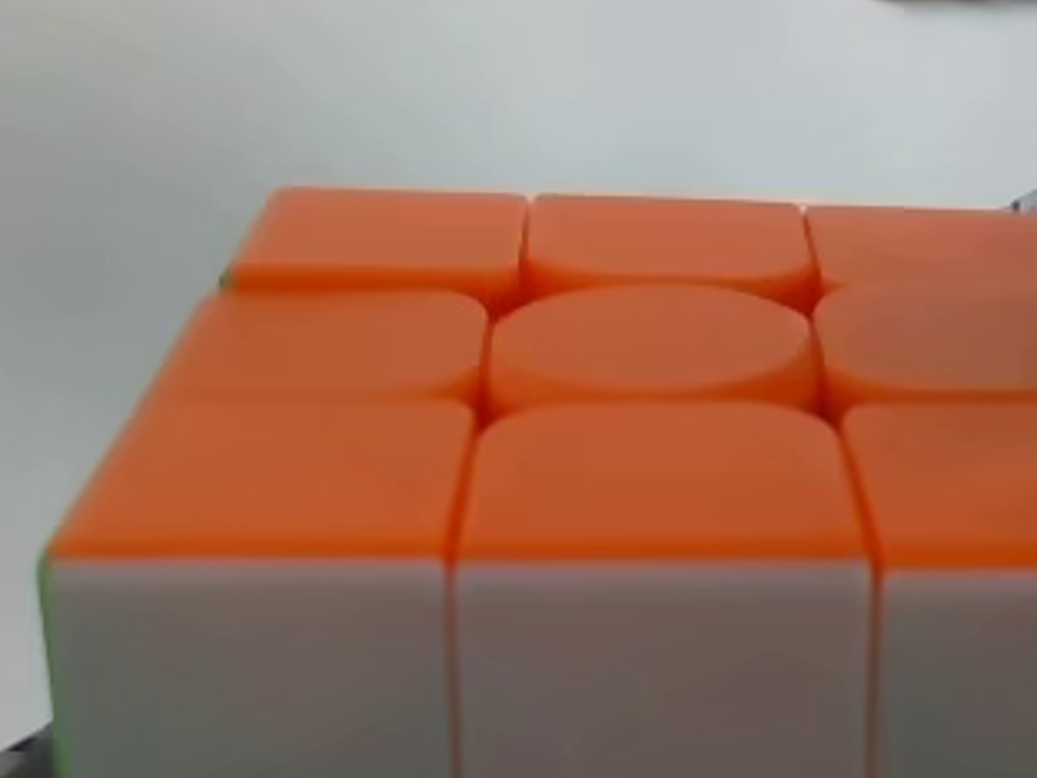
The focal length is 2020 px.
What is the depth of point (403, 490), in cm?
8.9
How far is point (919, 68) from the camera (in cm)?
61.6
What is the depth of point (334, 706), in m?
0.085
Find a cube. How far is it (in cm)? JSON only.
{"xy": [663, 590], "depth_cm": 8.4}
